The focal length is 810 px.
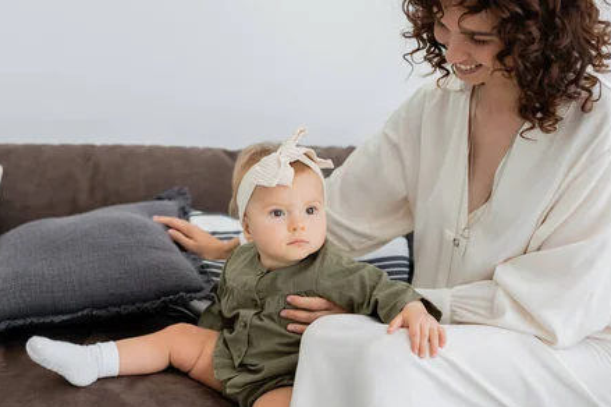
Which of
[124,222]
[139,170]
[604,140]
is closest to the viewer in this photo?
[604,140]

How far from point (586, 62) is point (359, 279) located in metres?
0.59

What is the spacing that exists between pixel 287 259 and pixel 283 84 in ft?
3.85

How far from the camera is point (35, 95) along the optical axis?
2.63 metres

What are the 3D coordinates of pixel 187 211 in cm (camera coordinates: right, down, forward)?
(-33, 2, 225)

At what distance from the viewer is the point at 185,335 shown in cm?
179

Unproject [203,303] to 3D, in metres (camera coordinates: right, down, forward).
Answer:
(-0.25, 0.24, 1.97)

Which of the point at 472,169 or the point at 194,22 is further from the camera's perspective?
the point at 194,22

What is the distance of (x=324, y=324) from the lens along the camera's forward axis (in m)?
1.51

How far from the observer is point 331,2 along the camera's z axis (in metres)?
2.66

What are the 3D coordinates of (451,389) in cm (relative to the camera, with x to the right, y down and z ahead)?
(25, 31, 138)

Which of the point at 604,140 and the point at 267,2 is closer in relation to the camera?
the point at 604,140

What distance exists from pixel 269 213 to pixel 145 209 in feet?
2.19

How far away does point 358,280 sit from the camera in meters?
1.61

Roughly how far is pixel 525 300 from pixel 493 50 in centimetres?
46

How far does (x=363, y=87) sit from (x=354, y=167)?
88 cm

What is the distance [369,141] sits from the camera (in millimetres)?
1908

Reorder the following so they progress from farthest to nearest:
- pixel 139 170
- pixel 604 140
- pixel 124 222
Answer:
pixel 139 170
pixel 124 222
pixel 604 140

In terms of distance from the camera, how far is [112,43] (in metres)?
2.61

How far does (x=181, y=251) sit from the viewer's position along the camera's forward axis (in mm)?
2078

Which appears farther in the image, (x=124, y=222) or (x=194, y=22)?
(x=194, y=22)

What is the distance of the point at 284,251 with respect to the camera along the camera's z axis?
1.60 metres

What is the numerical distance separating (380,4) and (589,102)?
4.13 feet
